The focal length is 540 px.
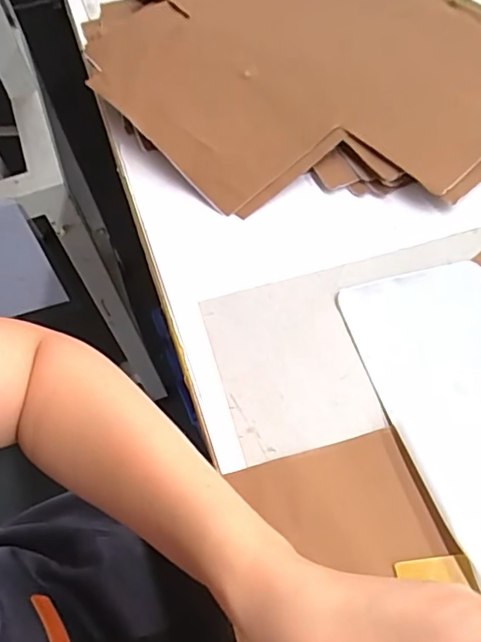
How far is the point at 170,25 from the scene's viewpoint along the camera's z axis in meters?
0.539

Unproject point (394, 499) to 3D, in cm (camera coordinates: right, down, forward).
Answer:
(9.3, 10.8, 32.1)

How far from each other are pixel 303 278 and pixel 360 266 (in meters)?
0.045

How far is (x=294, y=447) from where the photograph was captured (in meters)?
0.343

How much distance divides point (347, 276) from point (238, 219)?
0.103 meters

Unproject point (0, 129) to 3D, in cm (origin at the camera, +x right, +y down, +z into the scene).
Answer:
(-57.8, -45.9, 134.4)

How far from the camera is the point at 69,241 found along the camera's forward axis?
719 millimetres

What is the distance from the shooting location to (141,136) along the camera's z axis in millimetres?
483

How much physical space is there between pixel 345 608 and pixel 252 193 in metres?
0.330

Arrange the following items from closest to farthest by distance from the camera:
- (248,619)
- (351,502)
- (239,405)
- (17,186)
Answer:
(248,619)
(351,502)
(239,405)
(17,186)

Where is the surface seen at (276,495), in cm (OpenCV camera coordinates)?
(2.2, 10.6, 32.5)

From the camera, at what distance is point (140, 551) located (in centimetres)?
46.1

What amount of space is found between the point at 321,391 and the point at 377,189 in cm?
19.1

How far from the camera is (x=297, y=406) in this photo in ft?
1.175

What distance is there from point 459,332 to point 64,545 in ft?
1.201

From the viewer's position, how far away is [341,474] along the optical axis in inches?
13.02

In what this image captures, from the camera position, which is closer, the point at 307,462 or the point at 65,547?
the point at 307,462

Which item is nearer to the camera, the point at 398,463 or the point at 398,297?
the point at 398,463

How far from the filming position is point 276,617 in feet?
0.684

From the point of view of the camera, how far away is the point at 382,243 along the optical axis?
42.8 centimetres

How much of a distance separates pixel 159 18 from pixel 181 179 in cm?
19.0

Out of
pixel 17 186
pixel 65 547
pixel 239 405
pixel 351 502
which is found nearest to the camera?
pixel 351 502

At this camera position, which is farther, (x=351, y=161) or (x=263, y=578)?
(x=351, y=161)
